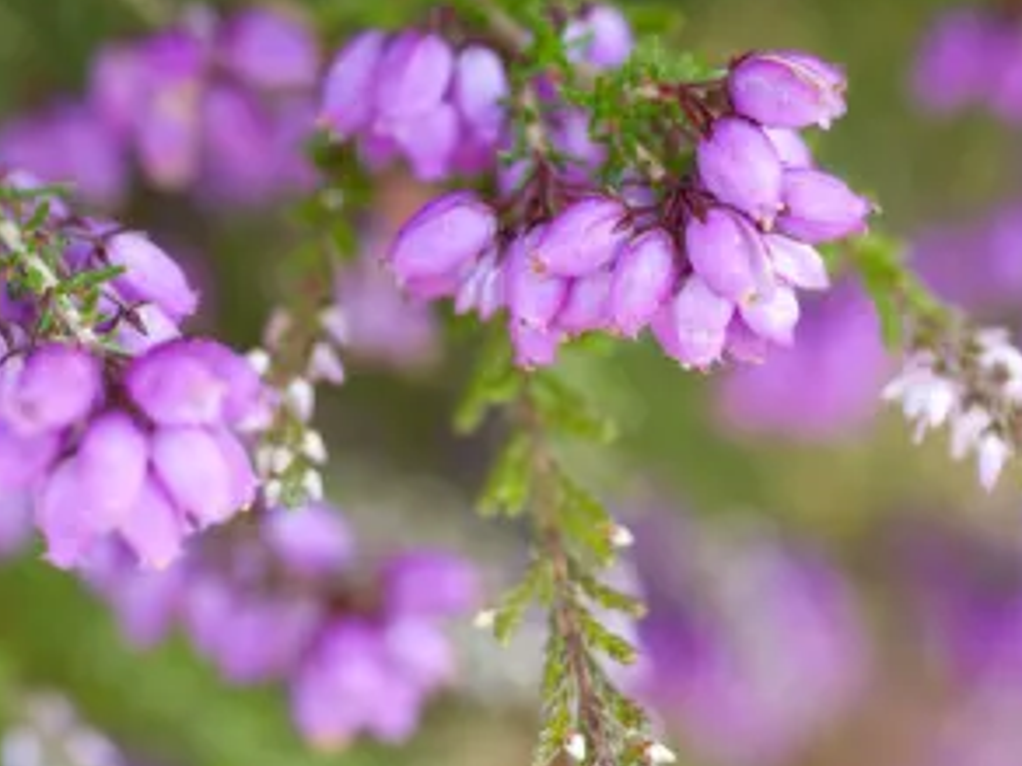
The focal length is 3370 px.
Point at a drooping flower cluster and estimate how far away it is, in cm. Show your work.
Position in the image: (656, 232)
Edges: (411, 295), (838, 180)
Apparent span = sqrt((838 - 411)^2 + (295 - 180)^2) = 442 px
Physical span: about 2.6 cm
Distance = focal length * physical span / apparent span = 3370 * 2.6 / 442 = 19.8 cm
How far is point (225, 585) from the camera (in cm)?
25.7
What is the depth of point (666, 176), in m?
0.202
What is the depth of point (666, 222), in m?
0.197
